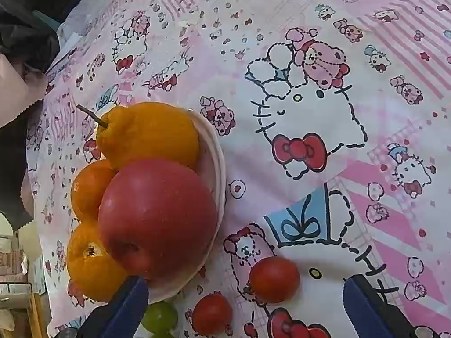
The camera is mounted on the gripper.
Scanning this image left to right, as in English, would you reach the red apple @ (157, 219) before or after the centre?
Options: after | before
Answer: before
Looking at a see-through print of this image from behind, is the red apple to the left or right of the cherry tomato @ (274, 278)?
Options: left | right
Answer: right
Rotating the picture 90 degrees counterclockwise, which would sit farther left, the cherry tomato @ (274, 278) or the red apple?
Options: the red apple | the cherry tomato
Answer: the red apple
